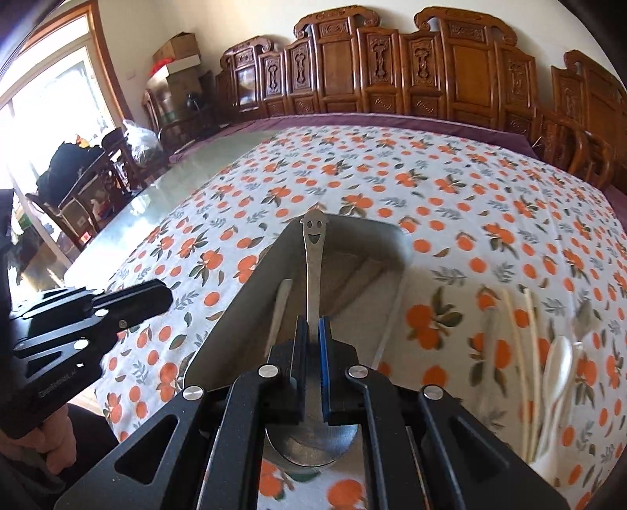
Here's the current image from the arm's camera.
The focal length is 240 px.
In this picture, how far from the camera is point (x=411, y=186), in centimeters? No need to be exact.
34

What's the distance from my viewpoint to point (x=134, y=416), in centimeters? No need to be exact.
17

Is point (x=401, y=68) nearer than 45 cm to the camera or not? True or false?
false

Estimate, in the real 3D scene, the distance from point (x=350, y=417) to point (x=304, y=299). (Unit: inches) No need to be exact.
7

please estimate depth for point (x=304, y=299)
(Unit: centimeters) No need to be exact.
24

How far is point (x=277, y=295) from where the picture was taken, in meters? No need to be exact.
0.24

